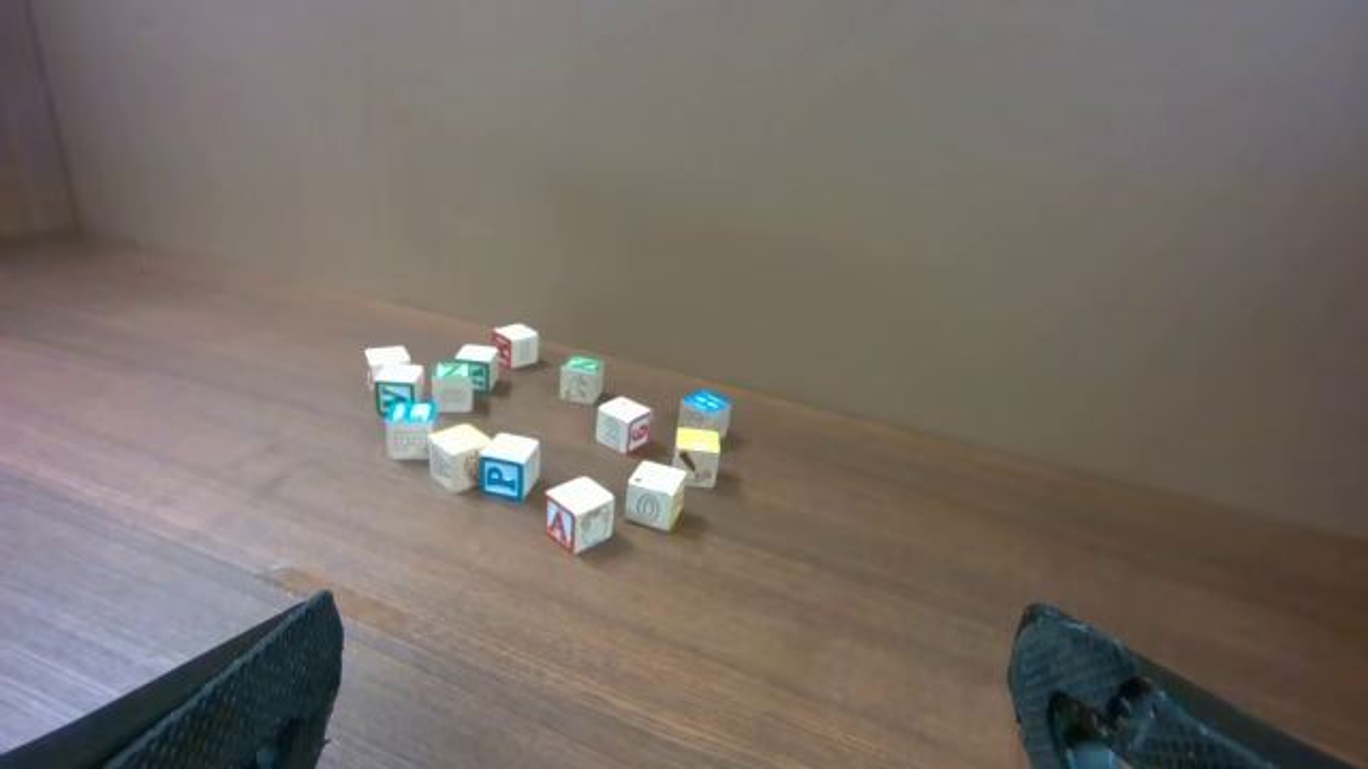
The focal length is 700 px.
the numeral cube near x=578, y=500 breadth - 0.037 m
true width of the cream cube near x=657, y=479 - 0.035 m
